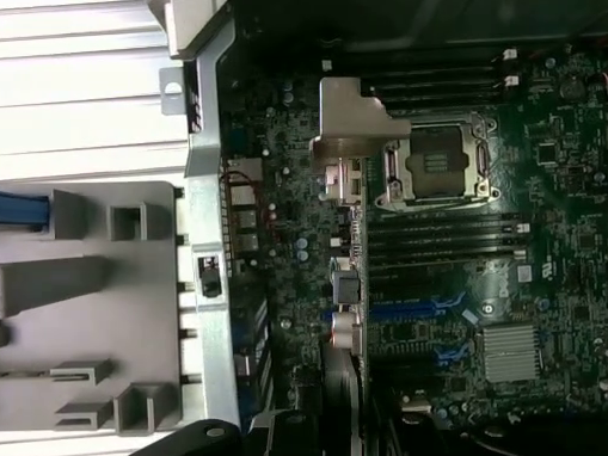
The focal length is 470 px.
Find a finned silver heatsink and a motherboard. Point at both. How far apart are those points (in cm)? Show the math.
Finned silver heatsink: at (511, 359), depth ≈ 37.8 cm
Motherboard: at (484, 254), depth ≈ 37.7 cm
Gap across the image ≈ 8.8 cm
Depth gap = 37.8 − 37.7 = 0.1 cm
Straight-line distance = √(gap across the image² + depth gap²) = √(8.8² + 0.1²) = 8.8 cm
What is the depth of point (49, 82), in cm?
39.0
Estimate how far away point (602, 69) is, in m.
0.378
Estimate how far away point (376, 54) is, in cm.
36.9
